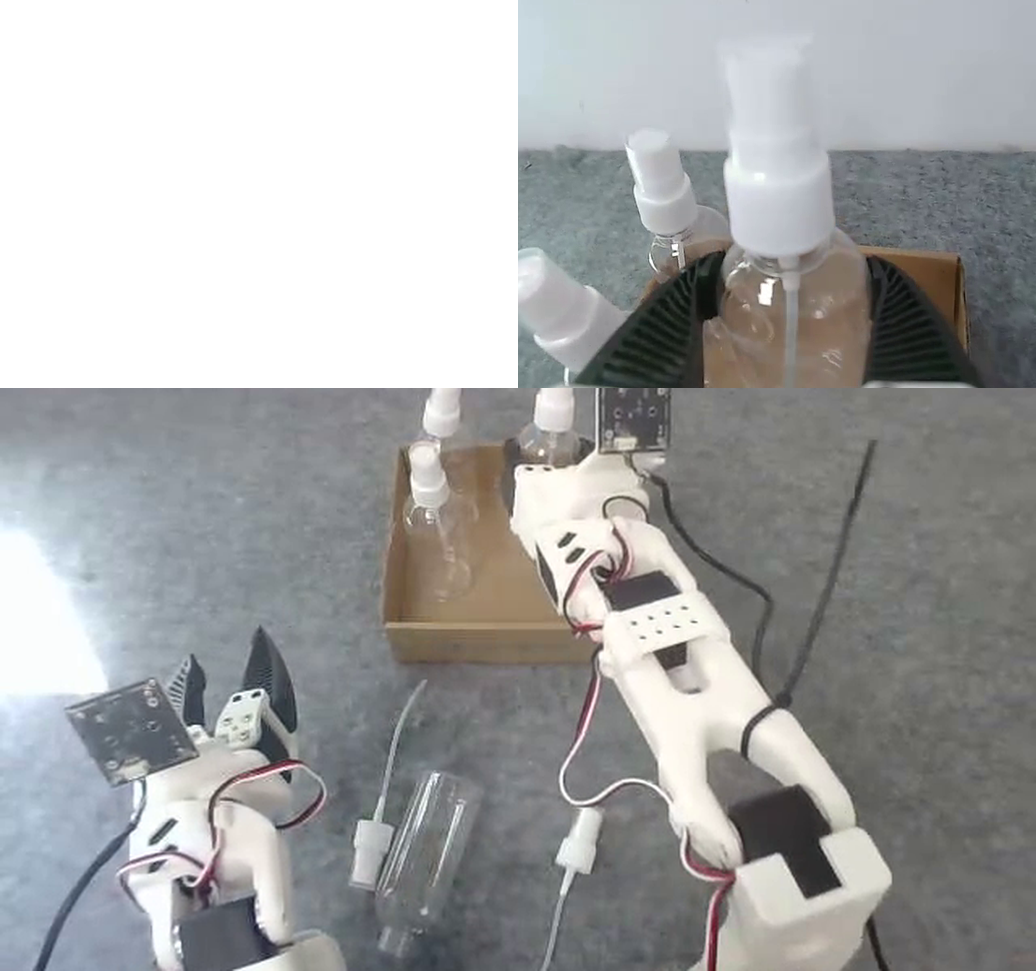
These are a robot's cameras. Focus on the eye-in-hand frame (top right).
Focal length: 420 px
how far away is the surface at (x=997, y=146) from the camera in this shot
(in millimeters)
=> 332
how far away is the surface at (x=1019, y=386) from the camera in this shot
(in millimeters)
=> 209
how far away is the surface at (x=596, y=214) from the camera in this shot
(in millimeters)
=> 384
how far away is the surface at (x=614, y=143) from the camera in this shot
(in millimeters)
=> 455
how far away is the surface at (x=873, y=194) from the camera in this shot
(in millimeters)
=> 328
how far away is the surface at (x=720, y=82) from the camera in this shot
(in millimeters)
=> 361
